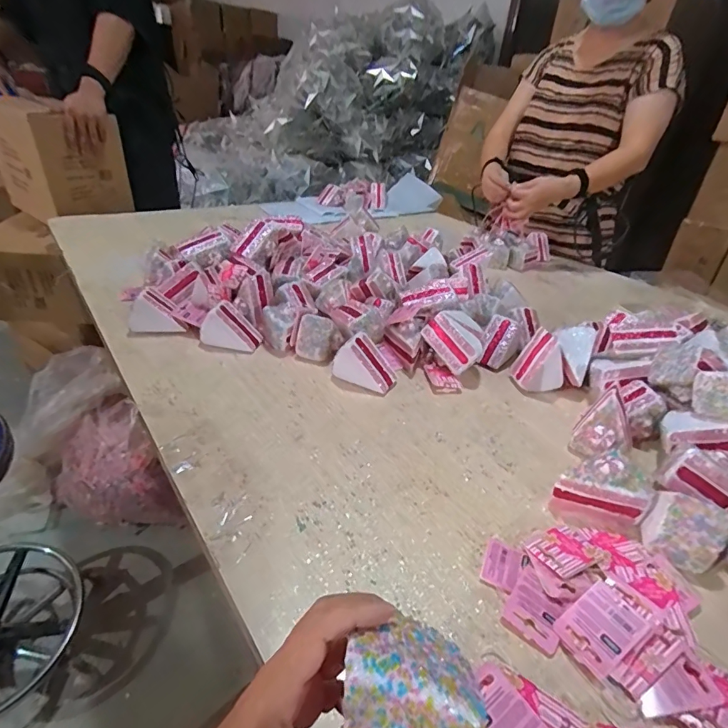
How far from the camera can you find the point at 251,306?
2.468 ft

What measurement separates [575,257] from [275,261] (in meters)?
0.956

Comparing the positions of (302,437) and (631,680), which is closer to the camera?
(631,680)

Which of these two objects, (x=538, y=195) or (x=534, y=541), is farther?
(x=538, y=195)

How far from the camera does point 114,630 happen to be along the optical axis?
3.483 ft

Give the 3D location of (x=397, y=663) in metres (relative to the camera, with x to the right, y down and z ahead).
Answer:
(0.016, 0.142, 0.204)

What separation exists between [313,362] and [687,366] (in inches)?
20.40

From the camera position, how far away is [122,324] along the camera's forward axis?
0.746 metres

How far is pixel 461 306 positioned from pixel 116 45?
167.9 cm

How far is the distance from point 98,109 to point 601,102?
4.990 ft

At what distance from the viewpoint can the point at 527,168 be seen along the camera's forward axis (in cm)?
138.7

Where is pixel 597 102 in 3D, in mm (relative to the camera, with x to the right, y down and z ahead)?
(683, -765, 1261)

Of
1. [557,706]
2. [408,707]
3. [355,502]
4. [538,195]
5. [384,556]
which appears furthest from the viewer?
[538,195]

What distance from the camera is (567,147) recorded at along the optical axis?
1.310 m

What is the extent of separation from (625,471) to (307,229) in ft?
2.784

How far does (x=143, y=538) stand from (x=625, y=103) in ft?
6.107

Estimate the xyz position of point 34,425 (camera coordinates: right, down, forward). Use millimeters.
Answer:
(-899, 168, 1175)

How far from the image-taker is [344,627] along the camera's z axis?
0.719 feet

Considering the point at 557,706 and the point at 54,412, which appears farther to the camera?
the point at 54,412

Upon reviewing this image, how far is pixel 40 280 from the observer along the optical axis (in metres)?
1.284

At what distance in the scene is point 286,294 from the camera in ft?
2.587

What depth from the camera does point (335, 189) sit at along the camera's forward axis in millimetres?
1628

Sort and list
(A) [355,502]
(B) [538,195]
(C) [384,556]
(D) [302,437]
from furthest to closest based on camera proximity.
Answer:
(B) [538,195]
(D) [302,437]
(A) [355,502]
(C) [384,556]
